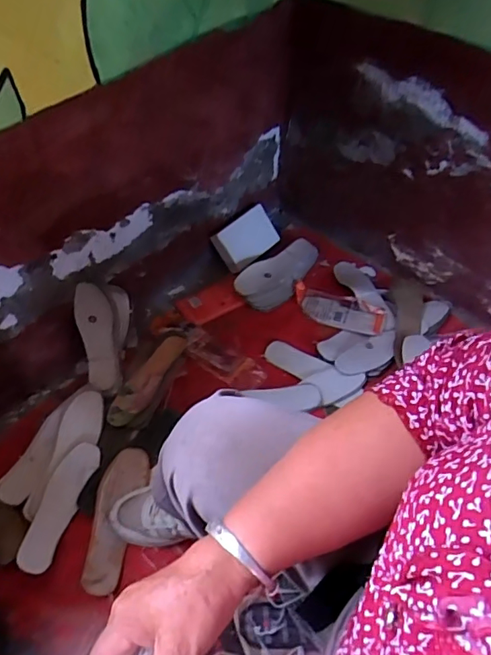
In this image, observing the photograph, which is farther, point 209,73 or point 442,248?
point 442,248

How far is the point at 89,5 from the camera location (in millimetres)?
713

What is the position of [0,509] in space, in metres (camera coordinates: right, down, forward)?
(-0.407, 0.302, 0.840)

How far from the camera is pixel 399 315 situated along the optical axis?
3.573 ft

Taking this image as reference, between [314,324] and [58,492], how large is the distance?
0.598m

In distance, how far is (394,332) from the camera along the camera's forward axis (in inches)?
41.80

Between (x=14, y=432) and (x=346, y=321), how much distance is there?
0.701 m

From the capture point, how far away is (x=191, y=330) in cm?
105.5

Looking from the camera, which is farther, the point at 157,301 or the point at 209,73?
the point at 157,301

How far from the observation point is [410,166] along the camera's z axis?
99.4 centimetres

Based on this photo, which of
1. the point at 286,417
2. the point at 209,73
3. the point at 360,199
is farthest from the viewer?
the point at 360,199

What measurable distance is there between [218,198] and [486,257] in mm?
567

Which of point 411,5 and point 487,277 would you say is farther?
point 487,277

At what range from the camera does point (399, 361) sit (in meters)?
1.032

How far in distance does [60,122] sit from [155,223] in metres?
0.324

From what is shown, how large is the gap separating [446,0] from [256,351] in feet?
2.218

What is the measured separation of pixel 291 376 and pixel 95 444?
39.2cm

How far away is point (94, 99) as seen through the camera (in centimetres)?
74.5

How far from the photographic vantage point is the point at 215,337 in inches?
41.69

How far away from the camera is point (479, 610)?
0.220 m

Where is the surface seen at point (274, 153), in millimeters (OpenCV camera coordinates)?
(68, -403, 1178)

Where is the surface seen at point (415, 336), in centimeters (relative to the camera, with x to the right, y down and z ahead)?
(34.8, 1.9, 103.8)

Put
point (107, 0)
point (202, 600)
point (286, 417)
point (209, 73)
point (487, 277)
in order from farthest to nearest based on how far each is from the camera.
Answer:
point (487, 277) > point (209, 73) > point (107, 0) > point (286, 417) > point (202, 600)
